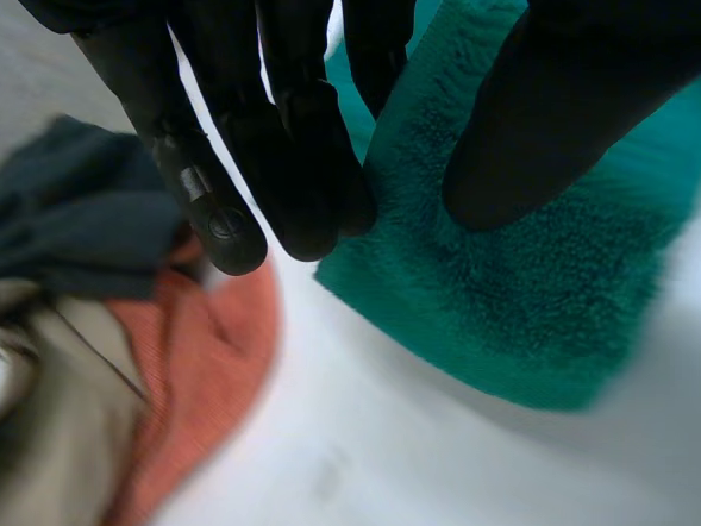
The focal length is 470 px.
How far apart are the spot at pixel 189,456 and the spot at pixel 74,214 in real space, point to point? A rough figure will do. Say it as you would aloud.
Eighteen centimetres.
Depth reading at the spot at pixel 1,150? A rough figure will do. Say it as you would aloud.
Fifty-eight centimetres.
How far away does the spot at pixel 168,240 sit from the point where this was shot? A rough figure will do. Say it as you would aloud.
Thirty-two centimetres.
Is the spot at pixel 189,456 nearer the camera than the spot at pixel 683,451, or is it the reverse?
The spot at pixel 683,451.
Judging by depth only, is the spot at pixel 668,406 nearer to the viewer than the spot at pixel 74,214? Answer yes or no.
Yes.
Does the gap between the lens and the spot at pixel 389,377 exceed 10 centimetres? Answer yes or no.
Yes.
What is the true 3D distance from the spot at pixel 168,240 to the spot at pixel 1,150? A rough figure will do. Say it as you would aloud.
Forty-two centimetres.
